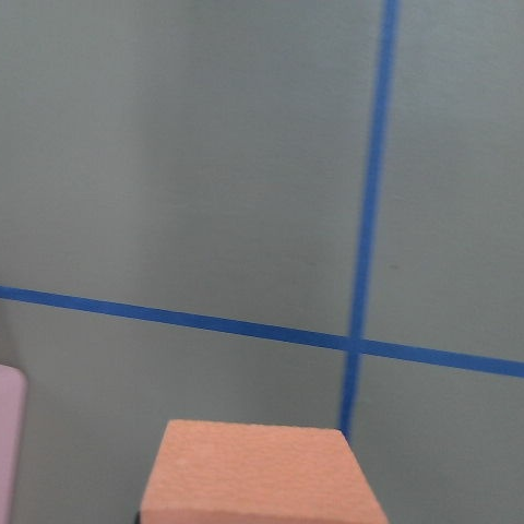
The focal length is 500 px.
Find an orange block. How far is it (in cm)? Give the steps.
Pixel: (219, 472)
Edges: (152, 472), (361, 472)
Apparent size = 361 − 152 = 209 px
Actual size ≈ 5.5 cm
Distance = focal length × actual size / apparent size = 500 × 5.5 / 209 = 13.2 cm
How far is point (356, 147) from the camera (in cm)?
34.7
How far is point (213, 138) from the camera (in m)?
0.366
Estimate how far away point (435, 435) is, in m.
0.342
